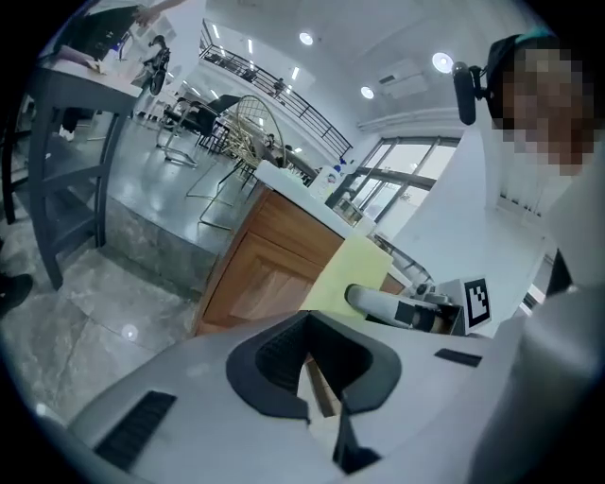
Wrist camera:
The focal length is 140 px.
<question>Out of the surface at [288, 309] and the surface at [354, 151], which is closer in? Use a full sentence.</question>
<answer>Looking at the surface at [288, 309] and the surface at [354, 151], the camera sits closer to the surface at [288, 309].</answer>
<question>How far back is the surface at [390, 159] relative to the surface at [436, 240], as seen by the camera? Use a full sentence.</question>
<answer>The extra depth of the surface at [390, 159] over the surface at [436, 240] is 6.5 ft.</answer>
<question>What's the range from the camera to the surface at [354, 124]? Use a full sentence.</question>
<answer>Relative to the camera, the surface at [354, 124] sits at a depth of 16.4 ft.</answer>
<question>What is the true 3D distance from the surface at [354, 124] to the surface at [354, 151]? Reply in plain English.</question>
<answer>Straight-line distance, the surface at [354, 124] to the surface at [354, 151]: 4.4 ft.</answer>
